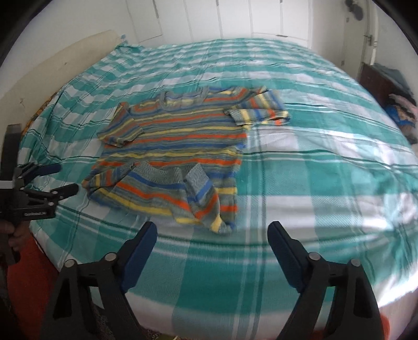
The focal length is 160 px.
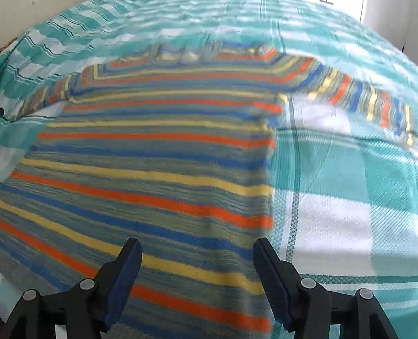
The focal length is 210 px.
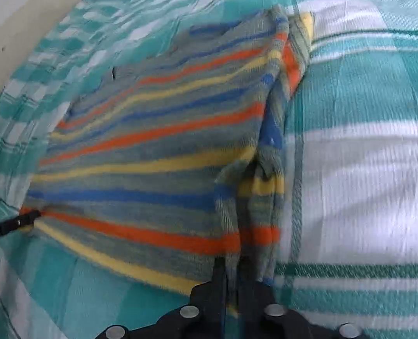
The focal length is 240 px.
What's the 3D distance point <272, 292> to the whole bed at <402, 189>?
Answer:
6.7 cm.
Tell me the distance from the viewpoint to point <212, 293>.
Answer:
8.2 cm.
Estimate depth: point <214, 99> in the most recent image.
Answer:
16.0 cm.
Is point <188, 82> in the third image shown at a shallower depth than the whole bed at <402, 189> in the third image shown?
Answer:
No.
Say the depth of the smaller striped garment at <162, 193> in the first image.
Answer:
23.4 cm.
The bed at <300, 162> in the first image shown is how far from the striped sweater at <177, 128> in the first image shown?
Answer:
27.1 cm.
